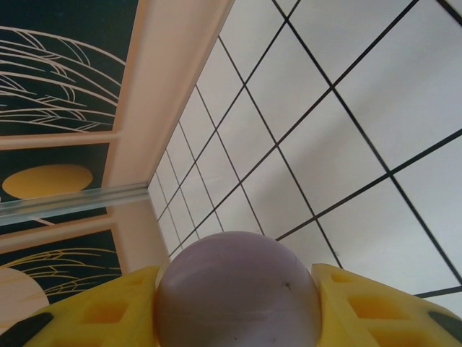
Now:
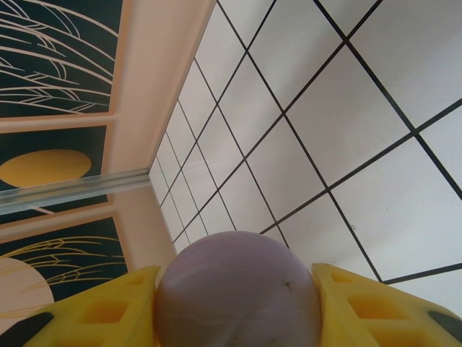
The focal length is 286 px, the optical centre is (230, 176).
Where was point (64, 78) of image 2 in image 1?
[73, 101]
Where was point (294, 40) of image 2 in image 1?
[287, 80]
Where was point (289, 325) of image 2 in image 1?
moved
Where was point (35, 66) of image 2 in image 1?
[46, 91]
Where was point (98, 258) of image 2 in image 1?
[95, 270]
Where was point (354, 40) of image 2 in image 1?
[339, 88]
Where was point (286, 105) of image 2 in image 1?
[279, 138]
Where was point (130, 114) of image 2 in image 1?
[132, 133]
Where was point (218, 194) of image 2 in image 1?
[214, 213]
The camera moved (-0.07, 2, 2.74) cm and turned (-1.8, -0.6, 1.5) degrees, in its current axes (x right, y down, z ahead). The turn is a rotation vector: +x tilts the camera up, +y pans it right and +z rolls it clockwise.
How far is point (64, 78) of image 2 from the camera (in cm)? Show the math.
Match in image 1: (73, 101)
Lens distortion: small
Without the rotation = (73, 101) rotated by (1.8, 0.6, -1.5) degrees = (74, 96)
Parallax in y = 96 - 78 = 18 px
Pixels from centre = 96 - 176 = -80 px
Depth = (focal length * move down - pixels from centre * move ahead) / parallax = (286 * 2 - (-80) * 2.74) / 18 = (572 - (-219.2)) / 18 = 791.2 / 18 = 44.0 cm
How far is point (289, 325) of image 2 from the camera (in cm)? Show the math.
Match in image 1: it moved, so can't triangulate
Depth ~ 7.6 cm
